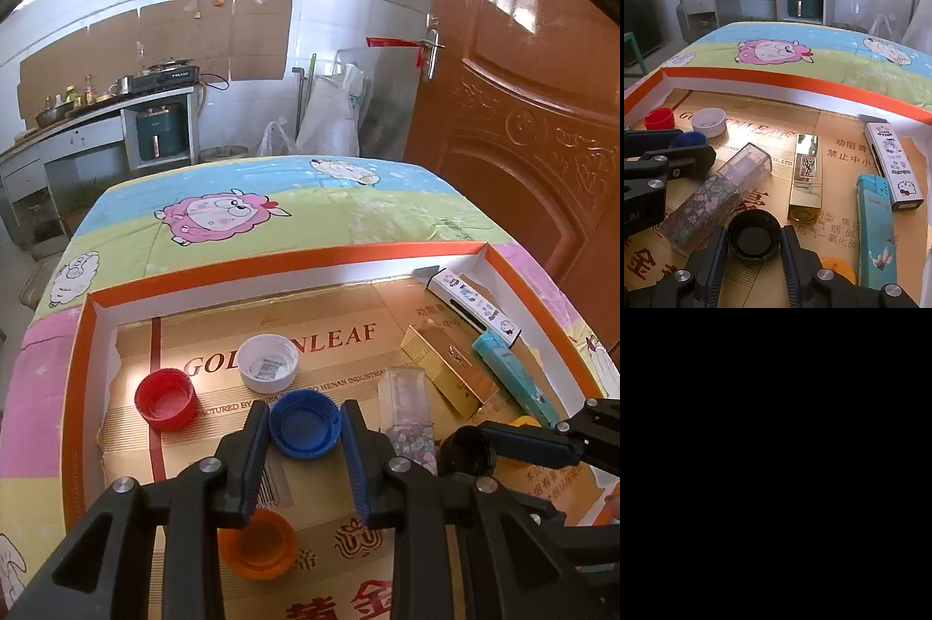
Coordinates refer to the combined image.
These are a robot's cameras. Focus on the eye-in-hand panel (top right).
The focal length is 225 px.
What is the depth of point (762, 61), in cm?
27.6
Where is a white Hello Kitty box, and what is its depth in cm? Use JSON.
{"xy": [894, 165], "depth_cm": 13.6}
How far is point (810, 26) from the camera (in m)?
0.370
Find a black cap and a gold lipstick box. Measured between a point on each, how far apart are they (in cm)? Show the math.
Black cap: pixel (754, 238), depth ≈ 12.2 cm
Gold lipstick box: pixel (807, 177), depth ≈ 12.7 cm
Gap across the image ≈ 4.6 cm
Depth gap = 12.7 - 12.2 = 0.5 cm
Distance = √(gap across the image² + depth gap²) = √(4.6² + 0.5²) = 4.6 cm
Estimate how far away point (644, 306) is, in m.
0.060
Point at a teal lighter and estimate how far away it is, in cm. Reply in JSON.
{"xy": [876, 231], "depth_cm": 11.1}
